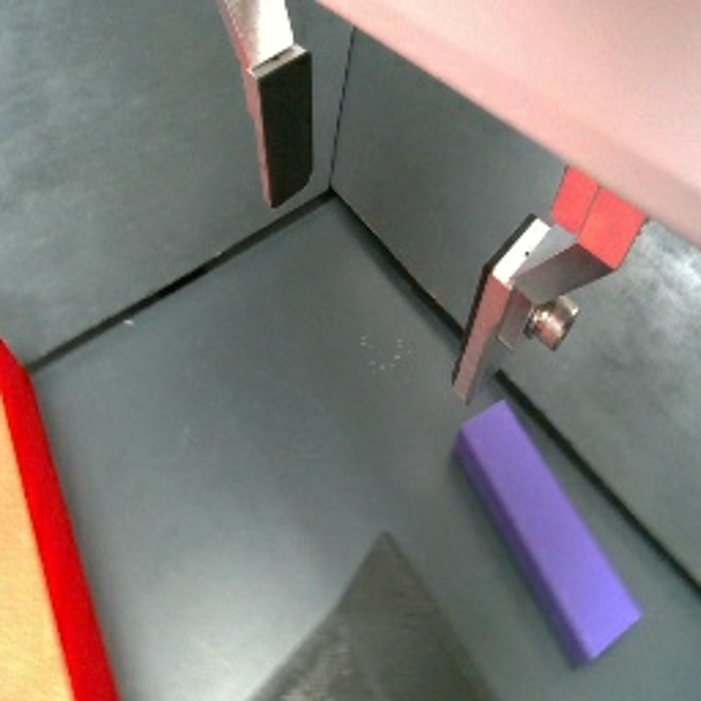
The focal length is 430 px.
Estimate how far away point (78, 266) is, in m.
0.282
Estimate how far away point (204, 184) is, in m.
0.315
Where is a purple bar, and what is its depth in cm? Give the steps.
Location: (581, 598)
Endpoints: (513, 551), (577, 510)
Size in the image = sqrt((577 - 513)**2 + (551 - 510)**2) = 76 px
Actual size ~ 3.7 cm
Depth = focal length * actual size / size in the image = 430 * 3.7 / 76 = 20.9 cm
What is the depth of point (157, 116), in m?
0.297
